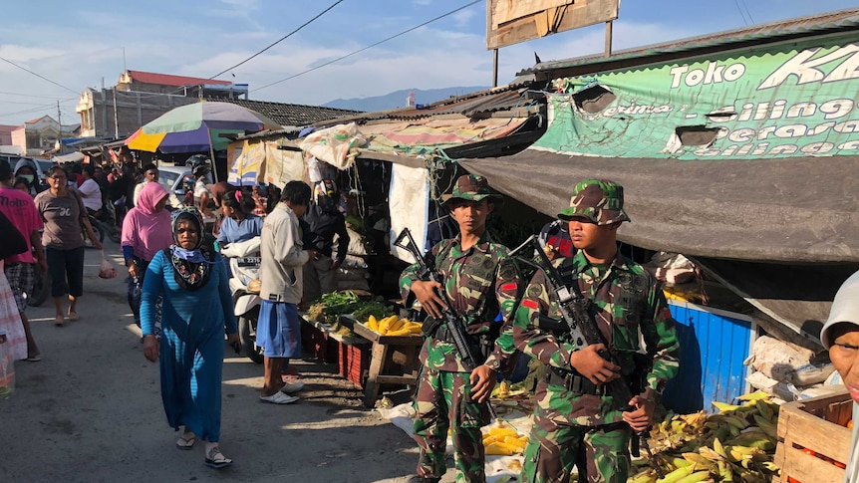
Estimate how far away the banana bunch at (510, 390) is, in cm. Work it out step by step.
Endpoints: (492, 391), (526, 391)
Real span ≈ 34.6 cm
Apparent span = 526 - 492 = 34 px
Focal length ≈ 590 px
Depth = focal length · real span / apparent span = 590 · 34.6 / 34 = 600.4 cm
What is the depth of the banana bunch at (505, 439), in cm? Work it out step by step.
Endpoints: (483, 441), (527, 441)
Real span ≈ 35.7 cm
Apparent span = 527 - 483 = 44 px
Depth = focal length · real span / apparent span = 590 · 35.7 / 44 = 478.7 cm
